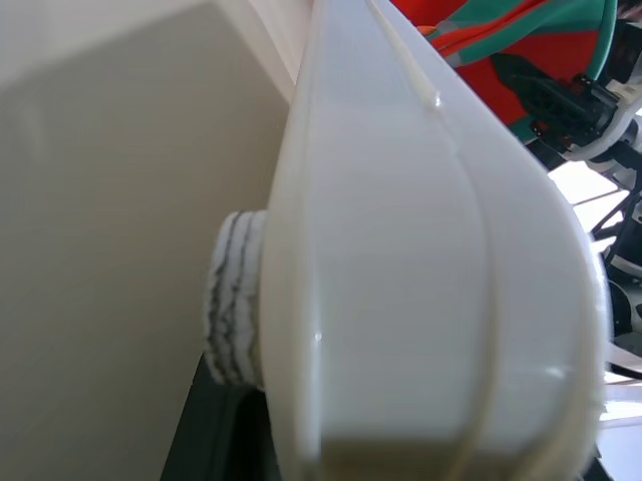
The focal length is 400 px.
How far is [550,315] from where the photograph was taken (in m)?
0.065

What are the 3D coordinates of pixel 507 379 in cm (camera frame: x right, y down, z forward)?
(3.0, 2.2, 6.3)

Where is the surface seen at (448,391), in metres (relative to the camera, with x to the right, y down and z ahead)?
(0.021, 0.024, 0.064)

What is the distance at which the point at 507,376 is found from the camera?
6.3 cm

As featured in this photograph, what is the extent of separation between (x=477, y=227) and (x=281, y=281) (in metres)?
0.036

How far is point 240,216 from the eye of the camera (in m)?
0.074

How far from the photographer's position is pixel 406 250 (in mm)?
68

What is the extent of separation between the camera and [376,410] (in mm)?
66

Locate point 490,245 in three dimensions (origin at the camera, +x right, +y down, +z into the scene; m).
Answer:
(0.029, 0.001, 0.069)

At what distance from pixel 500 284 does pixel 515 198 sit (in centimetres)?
1.8

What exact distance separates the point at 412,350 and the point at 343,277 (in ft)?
0.054

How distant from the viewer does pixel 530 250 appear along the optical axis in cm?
6.9

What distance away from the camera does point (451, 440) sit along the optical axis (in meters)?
0.066

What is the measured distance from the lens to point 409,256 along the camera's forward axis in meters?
0.068

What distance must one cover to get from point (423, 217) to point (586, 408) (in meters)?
0.040

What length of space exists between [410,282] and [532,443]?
3.4cm

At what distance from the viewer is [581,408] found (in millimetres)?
63
